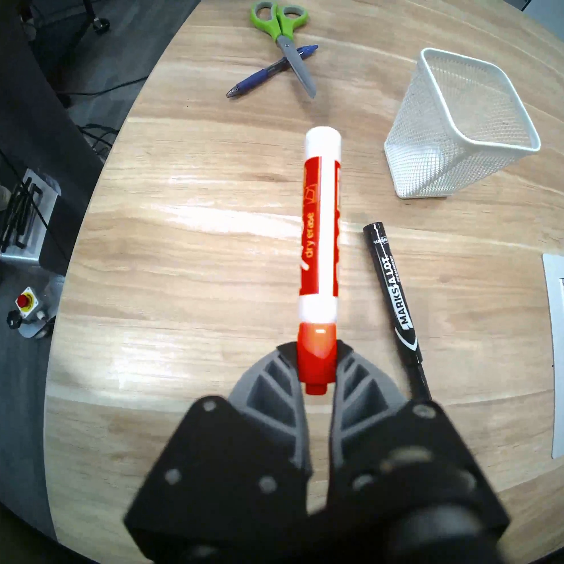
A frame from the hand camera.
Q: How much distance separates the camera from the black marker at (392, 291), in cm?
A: 23.7
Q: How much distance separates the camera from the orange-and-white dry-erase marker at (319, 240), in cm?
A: 11.3
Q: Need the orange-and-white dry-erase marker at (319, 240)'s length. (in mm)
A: 117
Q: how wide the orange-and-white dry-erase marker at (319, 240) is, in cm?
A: 1.5
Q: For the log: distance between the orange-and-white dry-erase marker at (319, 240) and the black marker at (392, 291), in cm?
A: 14.3
